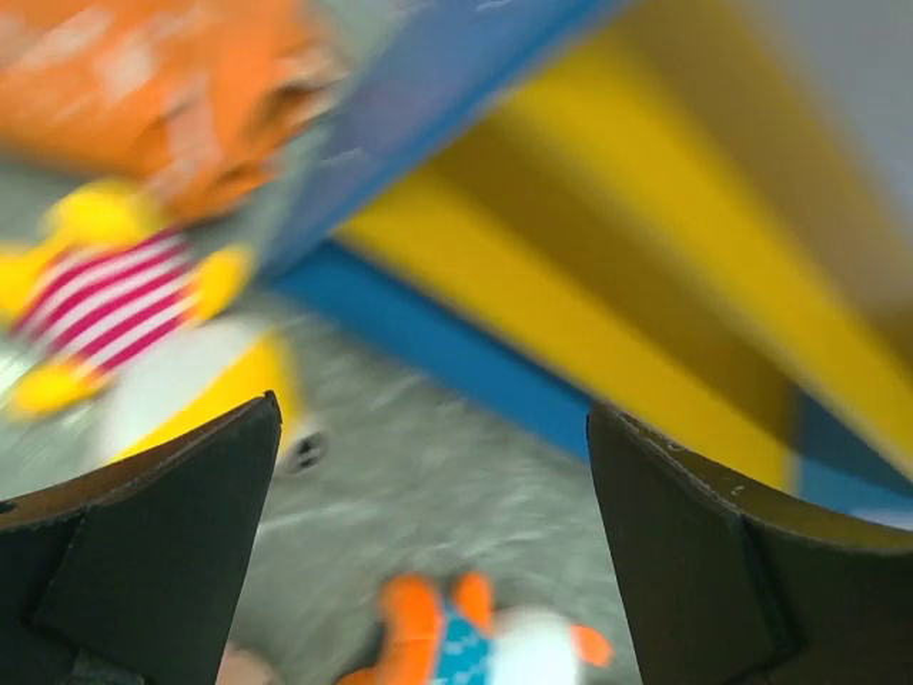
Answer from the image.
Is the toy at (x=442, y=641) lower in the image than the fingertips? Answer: Yes.
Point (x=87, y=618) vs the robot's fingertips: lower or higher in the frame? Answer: Lower.
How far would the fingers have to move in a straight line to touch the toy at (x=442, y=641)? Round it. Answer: About 0.27m.
